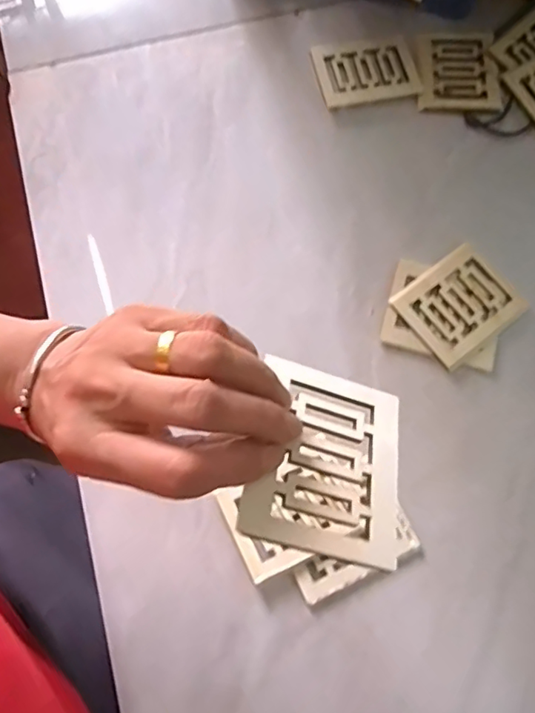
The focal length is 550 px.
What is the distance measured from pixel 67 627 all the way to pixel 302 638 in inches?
5.69

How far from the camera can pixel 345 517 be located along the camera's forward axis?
223 mm

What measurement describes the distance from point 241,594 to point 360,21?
45.8 cm

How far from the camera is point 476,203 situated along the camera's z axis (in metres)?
0.42

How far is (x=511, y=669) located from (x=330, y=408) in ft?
0.72

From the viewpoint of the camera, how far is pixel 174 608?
0.34 metres

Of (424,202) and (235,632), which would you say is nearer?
(235,632)

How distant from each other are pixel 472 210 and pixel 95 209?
285mm

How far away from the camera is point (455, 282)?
39.8cm

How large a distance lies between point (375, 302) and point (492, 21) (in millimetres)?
278

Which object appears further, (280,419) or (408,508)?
(408,508)

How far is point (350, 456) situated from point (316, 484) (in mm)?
23

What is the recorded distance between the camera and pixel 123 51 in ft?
1.50

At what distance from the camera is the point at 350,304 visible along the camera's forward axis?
399mm

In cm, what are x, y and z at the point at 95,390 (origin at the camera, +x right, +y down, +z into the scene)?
(-6.2, 1.2, 19.9)

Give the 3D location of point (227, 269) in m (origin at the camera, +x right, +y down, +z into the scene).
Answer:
(-0.030, -0.064, 0.404)

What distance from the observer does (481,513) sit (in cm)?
35.8

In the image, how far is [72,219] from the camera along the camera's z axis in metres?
0.41

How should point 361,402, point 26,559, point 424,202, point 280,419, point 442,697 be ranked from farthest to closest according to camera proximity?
point 424,202, point 26,559, point 442,697, point 361,402, point 280,419

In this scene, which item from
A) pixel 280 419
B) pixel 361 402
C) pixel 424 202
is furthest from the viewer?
pixel 424 202

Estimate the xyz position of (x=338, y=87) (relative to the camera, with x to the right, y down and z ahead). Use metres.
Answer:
(0.057, -0.216, 0.442)

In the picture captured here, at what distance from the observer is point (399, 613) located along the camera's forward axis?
338 mm

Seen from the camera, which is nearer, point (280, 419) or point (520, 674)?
point (280, 419)
